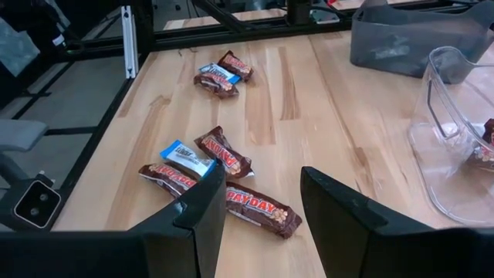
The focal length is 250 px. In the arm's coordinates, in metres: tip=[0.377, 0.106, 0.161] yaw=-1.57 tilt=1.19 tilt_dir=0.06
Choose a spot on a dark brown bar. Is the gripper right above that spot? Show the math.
Dark brown bar: at (258, 208)
Spot straight below the gripper: below the image
Offset right in the image ≈ -0.019 m
Offset up in the image ≈ 0.075 m
Image right, in the arm's axes = (cos(yaw), sin(yaw)) = (cos(-1.57), sin(-1.57)) = (0.001, -1.000)
Image up, in the arm's axes = (-sin(yaw), cos(yaw)) = (1.000, 0.001)
Move = offset right × image right + offset up × image up = -0.019 × (0.001, -1.000) + 0.075 × (1.000, 0.001) = (0.075, 0.019) m
Goal = tip + move = (0.377, 0.106) + (0.075, 0.019) = (0.452, 0.125) m
Length of the move = √(0.075² + 0.019²) = 0.077 m
Lined up (within 0.02 m)? 0.077 ≥ 0.02, so no
